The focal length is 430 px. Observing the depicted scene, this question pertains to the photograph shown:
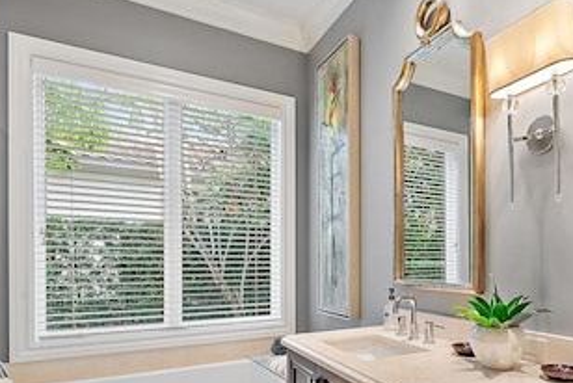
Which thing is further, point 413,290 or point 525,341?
point 413,290

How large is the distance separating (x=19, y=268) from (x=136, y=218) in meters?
0.61

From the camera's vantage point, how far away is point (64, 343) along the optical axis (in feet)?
8.89

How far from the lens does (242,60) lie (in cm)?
329

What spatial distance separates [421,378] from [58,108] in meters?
2.61

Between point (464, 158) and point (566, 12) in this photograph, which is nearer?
point (566, 12)

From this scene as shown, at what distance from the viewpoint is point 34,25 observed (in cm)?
295

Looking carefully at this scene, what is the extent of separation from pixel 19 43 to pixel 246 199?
1.40 metres

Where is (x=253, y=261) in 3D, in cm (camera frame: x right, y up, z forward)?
(-18, -52, 319)

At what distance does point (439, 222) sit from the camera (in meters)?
1.75

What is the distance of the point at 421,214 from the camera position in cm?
188

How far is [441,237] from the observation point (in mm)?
1727

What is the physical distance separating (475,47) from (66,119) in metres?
2.33

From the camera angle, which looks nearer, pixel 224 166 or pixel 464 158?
pixel 464 158

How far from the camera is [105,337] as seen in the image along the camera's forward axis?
2.79 metres

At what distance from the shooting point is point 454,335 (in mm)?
1594

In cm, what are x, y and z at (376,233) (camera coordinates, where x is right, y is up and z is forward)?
(51, -23, 229)

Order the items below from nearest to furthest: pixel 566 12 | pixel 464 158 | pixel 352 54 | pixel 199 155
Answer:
pixel 566 12 < pixel 464 158 < pixel 352 54 < pixel 199 155

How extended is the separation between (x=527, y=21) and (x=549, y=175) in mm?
494

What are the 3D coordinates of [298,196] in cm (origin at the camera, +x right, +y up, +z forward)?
(14, -6, 330)

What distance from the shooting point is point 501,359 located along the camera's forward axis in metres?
1.09

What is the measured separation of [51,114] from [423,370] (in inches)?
101

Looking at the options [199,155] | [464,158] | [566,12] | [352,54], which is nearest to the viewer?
[566,12]
